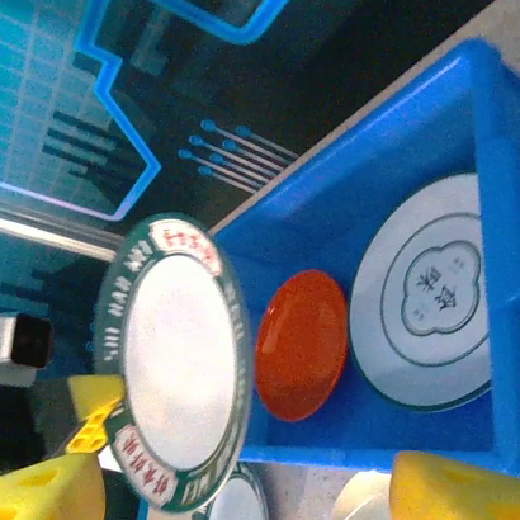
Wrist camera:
1. What horizontal direction, left or right, takes the blue plastic bin at pixel (438, 109) to the orange plate at pixel (301, 354) in this picture?
[a] left
[b] right
a
2. With respect to the camera, is the blue plastic bin at pixel (438, 109) moved farther or closer when it's brought to the orange plate at pixel (301, 354)?
[a] farther
[b] closer
a
3. In the image, to move the orange plate at pixel (301, 354) to the blue plastic bin at pixel (438, 109), is the direction down or up?
[a] up
[b] down
a
